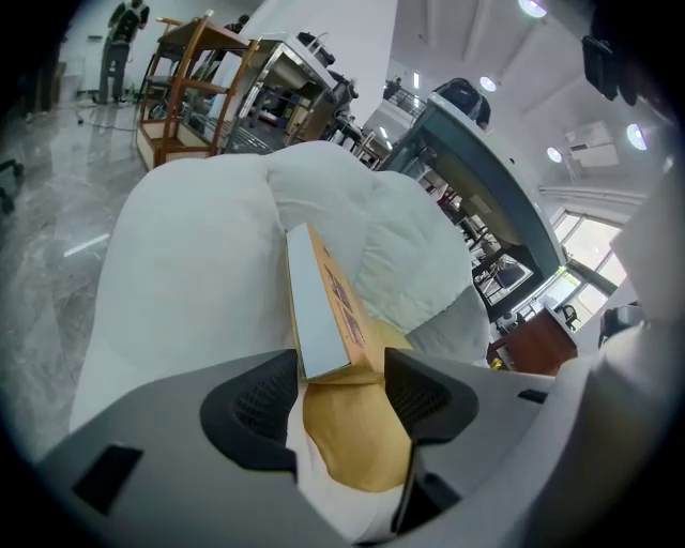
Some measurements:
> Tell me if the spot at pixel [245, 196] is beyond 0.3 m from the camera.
no
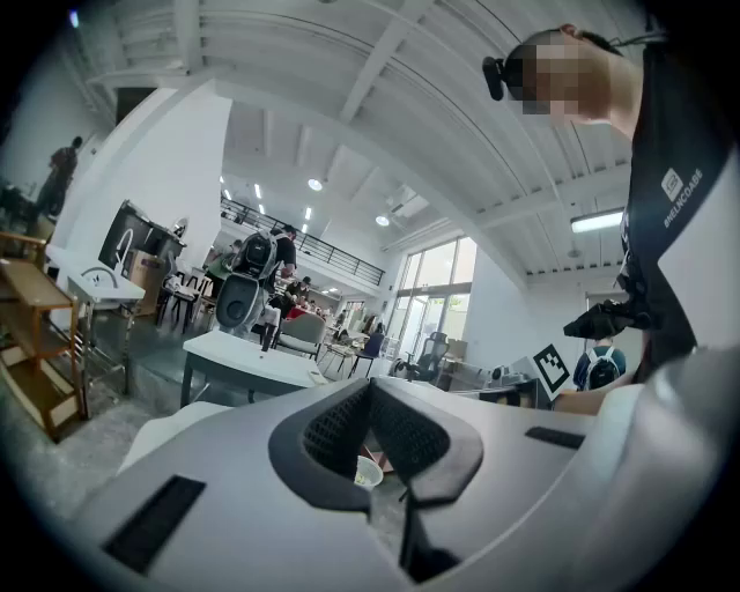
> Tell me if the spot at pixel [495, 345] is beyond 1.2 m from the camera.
yes
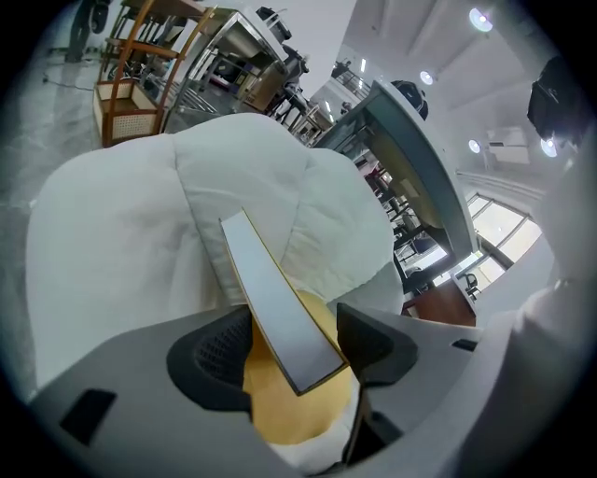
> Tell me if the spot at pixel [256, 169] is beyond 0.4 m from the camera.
no
